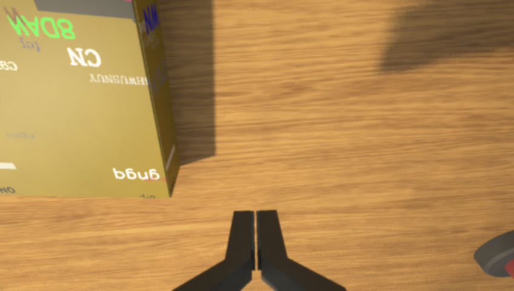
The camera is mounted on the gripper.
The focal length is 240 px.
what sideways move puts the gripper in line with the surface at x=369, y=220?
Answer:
123 mm to the right
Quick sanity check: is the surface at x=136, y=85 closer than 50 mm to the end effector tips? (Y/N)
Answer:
N
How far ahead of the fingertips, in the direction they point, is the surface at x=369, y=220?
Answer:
95 mm
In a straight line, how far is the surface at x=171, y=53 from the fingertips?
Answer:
108 mm
